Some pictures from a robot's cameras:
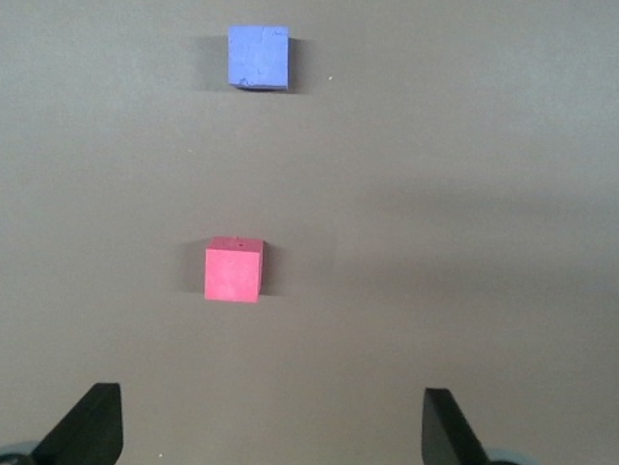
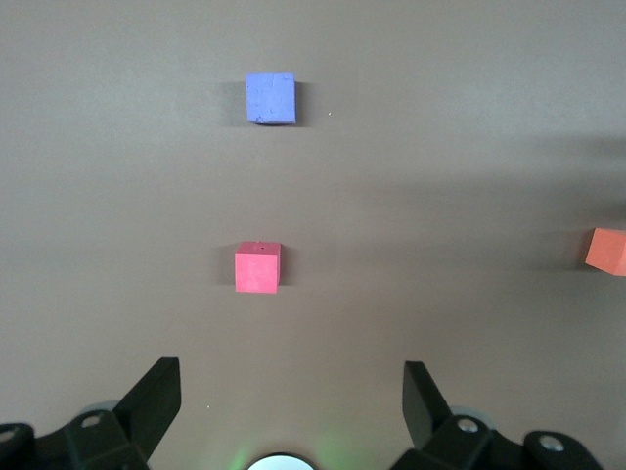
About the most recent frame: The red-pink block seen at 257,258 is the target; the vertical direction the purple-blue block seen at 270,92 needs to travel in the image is down.
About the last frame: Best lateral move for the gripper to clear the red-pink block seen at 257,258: right.
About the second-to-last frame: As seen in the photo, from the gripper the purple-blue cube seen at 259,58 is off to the left.
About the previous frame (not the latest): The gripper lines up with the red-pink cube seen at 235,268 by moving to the left.
